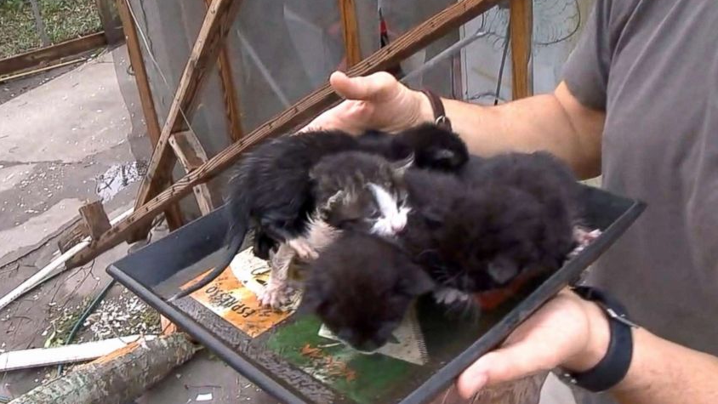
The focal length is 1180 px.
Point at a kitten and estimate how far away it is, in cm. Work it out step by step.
Location: (289, 184)
Opposite edges: (169, 299), (435, 126)
Span in the image = sqrt((435 - 169)^2 + (299 - 126)^2) = 317 px
Actual span ≈ 23.8 cm
Depth = focal length * actual span / span in the image = 1180 * 23.8 / 317 = 88.6 cm
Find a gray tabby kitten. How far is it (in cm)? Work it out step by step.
Location: (343, 209)
Opposite edges: (259, 298), (411, 156)
Span in the image = sqrt((411 - 259)^2 + (298 - 156)^2) = 208 px
Actual span ≈ 14.7 cm
Depth = focal length * actual span / span in the image = 1180 * 14.7 / 208 = 83.4 cm
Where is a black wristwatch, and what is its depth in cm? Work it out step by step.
Location: (614, 349)
Opposite edges: (601, 391), (612, 297)
Span in the image = sqrt((612 - 601)^2 + (391 - 297)^2) = 95 px
Actual span ≈ 6.5 cm
Depth = focal length * actual span / span in the image = 1180 * 6.5 / 95 = 80.7 cm
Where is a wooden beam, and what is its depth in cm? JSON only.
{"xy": [521, 40], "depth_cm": 172.9}
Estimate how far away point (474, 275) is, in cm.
78.4
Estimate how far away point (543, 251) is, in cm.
80.5
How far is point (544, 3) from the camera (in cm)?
177.5
